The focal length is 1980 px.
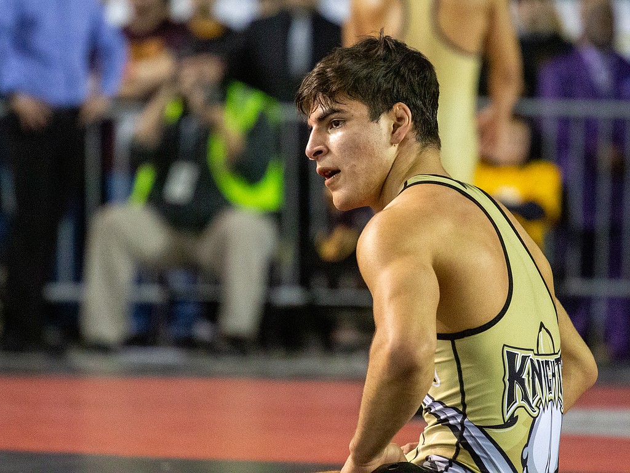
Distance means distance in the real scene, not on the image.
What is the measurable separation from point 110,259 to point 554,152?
134 inches

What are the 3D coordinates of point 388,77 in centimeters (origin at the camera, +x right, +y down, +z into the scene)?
(14, -29, 367)

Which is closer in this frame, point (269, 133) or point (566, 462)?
point (566, 462)

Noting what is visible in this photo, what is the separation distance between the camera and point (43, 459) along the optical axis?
21.1 feet

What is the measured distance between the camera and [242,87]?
1317cm

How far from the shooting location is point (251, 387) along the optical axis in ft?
34.4

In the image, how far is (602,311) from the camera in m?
14.0

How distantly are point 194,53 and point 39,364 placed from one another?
2.71 meters

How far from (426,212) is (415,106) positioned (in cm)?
41

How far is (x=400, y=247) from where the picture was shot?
3287mm

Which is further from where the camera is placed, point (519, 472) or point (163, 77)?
point (163, 77)

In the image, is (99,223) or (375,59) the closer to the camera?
(375,59)

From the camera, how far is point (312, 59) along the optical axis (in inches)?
522

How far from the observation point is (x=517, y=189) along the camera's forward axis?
12.5 m

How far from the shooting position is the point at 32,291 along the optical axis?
40.8 feet

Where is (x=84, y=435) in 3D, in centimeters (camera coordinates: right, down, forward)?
(-87, 75, 751)

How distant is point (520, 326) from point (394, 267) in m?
0.40

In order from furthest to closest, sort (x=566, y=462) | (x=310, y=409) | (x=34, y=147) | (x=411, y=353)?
1. (x=34, y=147)
2. (x=310, y=409)
3. (x=566, y=462)
4. (x=411, y=353)

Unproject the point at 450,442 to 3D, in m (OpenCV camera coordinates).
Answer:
(0.25, 0.38, 3.64)

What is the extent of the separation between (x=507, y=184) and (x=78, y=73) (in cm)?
287

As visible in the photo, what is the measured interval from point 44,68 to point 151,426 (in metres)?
5.17

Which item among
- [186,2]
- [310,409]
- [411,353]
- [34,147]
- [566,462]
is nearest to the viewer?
[411,353]

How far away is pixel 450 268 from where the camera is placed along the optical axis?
3.39 m
